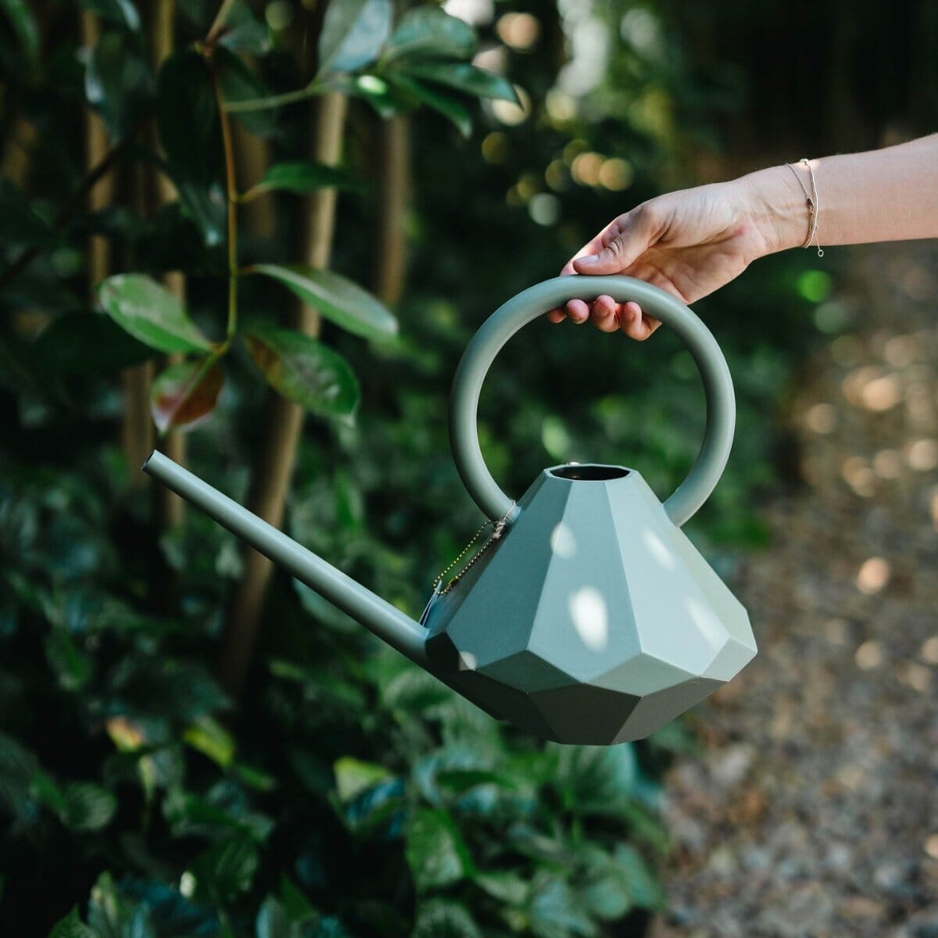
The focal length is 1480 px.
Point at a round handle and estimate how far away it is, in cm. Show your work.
Pixel: (556, 298)
Opposite edges: (455, 380), (731, 388)
Size in pixels = √((731 - 455)² + (388 - 380)²) = 276 px
Actual size ≈ 15.5 cm
Depth = focal length × actual size / size in pixels = 1480 × 15.5 / 276 = 83.1 cm
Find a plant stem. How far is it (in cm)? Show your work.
Pixel: (280, 417)
Opposite edges: (233, 693), (336, 93)
Size in pixels = √((336 - 233)² + (693 - 93)²) = 609 px
Actual size ≈ 57.7 cm
Depth = focal length × actual size / size in pixels = 1480 × 57.7 / 609 = 140.2 cm
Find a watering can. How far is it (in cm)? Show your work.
Pixel: (556, 567)
Opposite edges: (144, 468), (744, 609)
Size in pixels = √((744 - 144)² + (609 - 468)²) = 616 px
Actual size ≈ 34.1 cm
Depth = focal length × actual size / size in pixels = 1480 × 34.1 / 616 = 81.9 cm
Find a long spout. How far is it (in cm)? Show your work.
Pixel: (295, 561)
Opposite edges: (148, 460), (427, 662)
Size in pixels = √((427 - 148)² + (662 - 460)²) = 344 px
Actual size ≈ 20.5 cm
Depth = focal length × actual size / size in pixels = 1480 × 20.5 / 344 = 88.2 cm
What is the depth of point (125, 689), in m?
1.388
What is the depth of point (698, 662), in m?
0.801
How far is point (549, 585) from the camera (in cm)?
80.3
